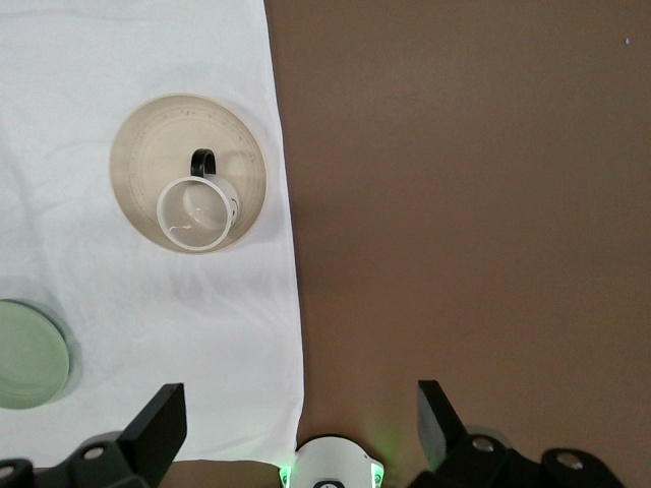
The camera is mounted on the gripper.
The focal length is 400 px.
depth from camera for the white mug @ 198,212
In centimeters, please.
58.7
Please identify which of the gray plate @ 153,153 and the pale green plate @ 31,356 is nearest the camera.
gray plate
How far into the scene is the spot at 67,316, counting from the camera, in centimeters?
64.5
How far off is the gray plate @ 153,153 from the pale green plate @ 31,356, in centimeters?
41.7
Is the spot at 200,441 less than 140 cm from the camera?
Yes
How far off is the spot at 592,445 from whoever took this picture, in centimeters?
68.4
